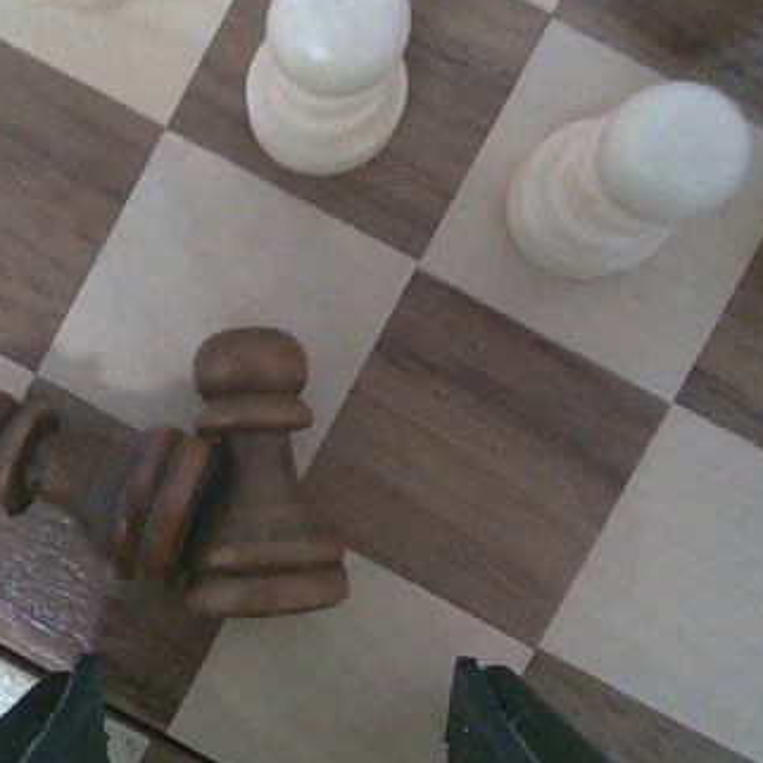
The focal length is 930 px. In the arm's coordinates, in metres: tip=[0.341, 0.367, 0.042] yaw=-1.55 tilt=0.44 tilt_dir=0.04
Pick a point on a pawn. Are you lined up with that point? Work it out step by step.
Pawn: pixel (324, 74)
Spot straight below the gripper: (276, 700)
Gap right in the image ≈ 0.004 m
Gap up in the image ≈ 0.059 m
Image right, in the arm's axes = (cos(yaw), sin(yaw)) = (cos(-1.55), sin(-1.55)) = (0.021, -1.000)
Image up, in the arm's axes = (-sin(yaw), cos(yaw)) = (1.000, 0.021)
Move = gap right × image right + gap up × image up = 0.004 × (0.021, -1.000) + 0.059 × (1.000, 0.021) = (0.059, -0.003) m
New position = tip + move = (0.341, 0.367) + (0.059, -0.003) = (0.400, 0.364) m
Distance to move = √(0.059² + (-0.003)²) = 0.059 m
Lined up (within 0.02 m)? 0.059 ≥ 0.02, so no
